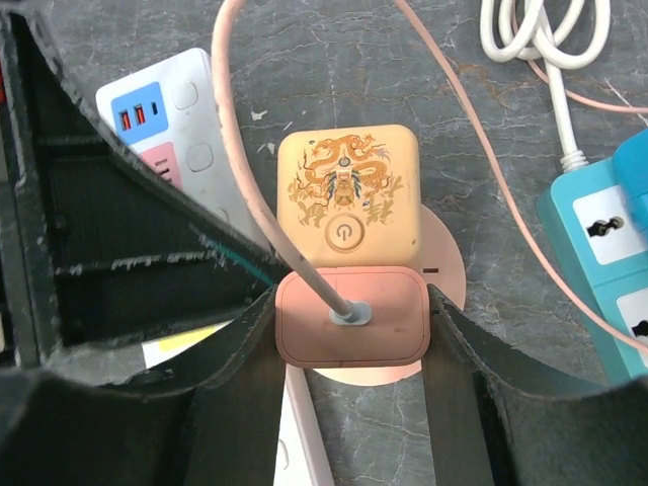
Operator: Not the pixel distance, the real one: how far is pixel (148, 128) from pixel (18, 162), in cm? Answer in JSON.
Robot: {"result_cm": 16.0}
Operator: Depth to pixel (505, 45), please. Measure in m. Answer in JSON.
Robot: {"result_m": 0.245}
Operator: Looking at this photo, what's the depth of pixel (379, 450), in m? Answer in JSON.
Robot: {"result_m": 0.233}
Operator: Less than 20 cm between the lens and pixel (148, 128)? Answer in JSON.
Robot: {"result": false}
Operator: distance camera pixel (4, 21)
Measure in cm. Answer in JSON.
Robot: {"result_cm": 12.3}
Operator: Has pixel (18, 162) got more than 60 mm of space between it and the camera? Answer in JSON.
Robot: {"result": true}
